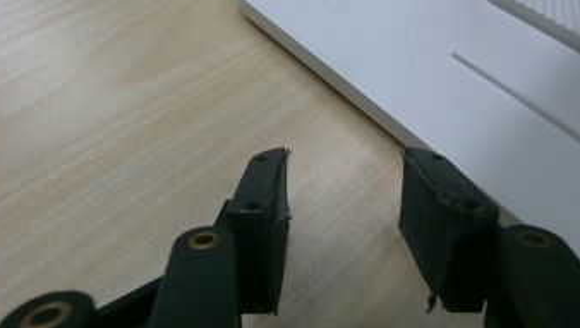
range to the faint power symbol at (335, 4): 147 mm.
which farther the spot at pixel (479, 234) vs the spot at pixel (78, 97): The spot at pixel (78, 97).
Distance (the spot at pixel (297, 182), the faint power symbol at (335, 4)): 76 mm.
the spot at pixel (290, 64) z-depth: 150 mm.
depth to the spot at pixel (196, 241): 68 mm.
viewer distance to the spot at pixel (483, 127): 116 mm.
